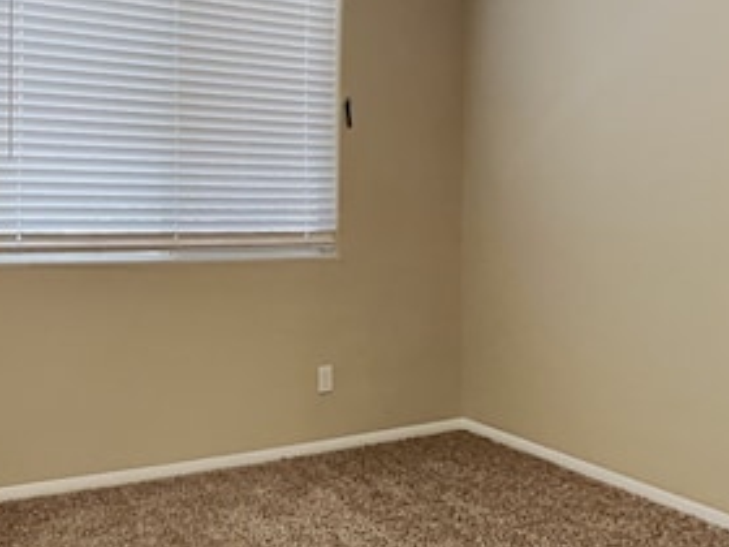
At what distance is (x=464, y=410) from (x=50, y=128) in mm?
2371

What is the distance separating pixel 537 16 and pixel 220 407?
214cm

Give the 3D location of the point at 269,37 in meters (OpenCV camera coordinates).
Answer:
(-0.41, -1.01, 3.36)

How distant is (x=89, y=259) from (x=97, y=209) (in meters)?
0.19

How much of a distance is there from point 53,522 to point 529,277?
2.16 m

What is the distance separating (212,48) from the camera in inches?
126

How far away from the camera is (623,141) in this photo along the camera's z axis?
326 centimetres

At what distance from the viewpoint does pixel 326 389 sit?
12.1 feet

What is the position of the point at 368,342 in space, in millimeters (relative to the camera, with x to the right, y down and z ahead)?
(-5, 293, 3797)

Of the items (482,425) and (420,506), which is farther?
(482,425)

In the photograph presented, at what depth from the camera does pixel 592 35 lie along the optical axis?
10.9 ft

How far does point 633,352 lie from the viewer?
3316mm

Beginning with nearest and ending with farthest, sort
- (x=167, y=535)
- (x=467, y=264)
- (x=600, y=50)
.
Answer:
(x=167, y=535), (x=600, y=50), (x=467, y=264)

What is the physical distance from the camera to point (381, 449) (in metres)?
3.75

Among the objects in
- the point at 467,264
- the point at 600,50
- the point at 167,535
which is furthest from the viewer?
the point at 467,264

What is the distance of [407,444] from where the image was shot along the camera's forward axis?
385 cm

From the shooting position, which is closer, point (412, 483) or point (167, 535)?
point (167, 535)

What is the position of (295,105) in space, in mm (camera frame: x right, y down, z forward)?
(-311, -740, 3490)

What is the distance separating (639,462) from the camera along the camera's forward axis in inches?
131

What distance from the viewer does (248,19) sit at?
3294mm

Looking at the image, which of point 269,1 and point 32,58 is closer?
point 32,58

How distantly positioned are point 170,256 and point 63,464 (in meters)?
0.86

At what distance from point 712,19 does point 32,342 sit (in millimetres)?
2654
